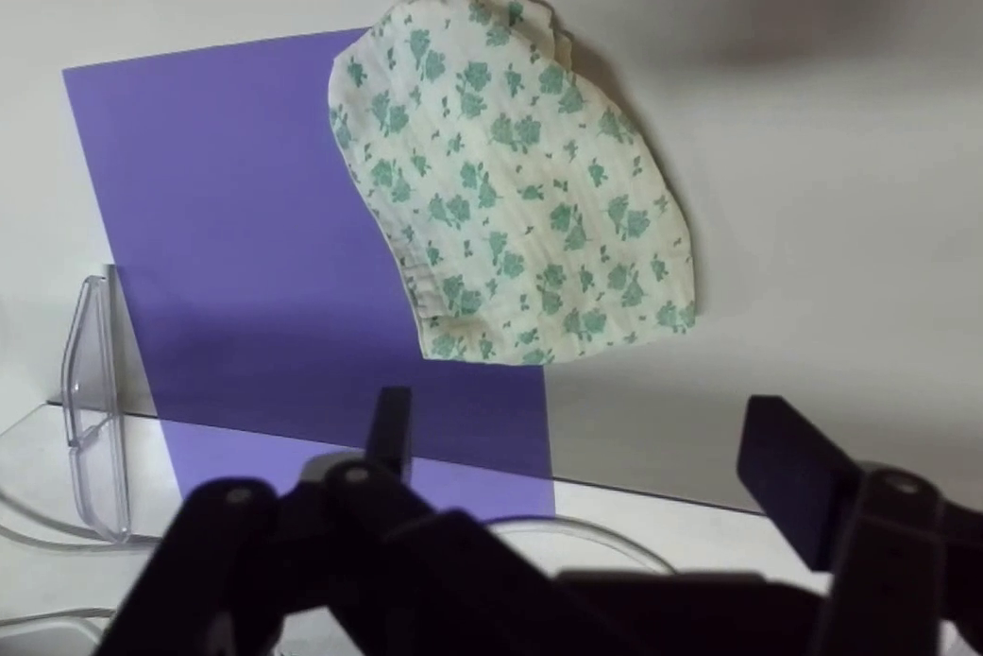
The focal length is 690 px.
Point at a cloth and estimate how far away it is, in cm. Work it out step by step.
Location: (506, 176)
Endpoints: (382, 233), (635, 129)
Span in the image = √((635 - 382)² + (233 - 129)²) = 274 px
Physical span ≈ 15.5 cm
Depth = focal length · physical span / span in the image = 690 · 15.5 / 274 = 39.0 cm
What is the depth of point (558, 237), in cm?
40.5
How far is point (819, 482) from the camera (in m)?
0.130
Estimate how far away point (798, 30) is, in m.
0.364
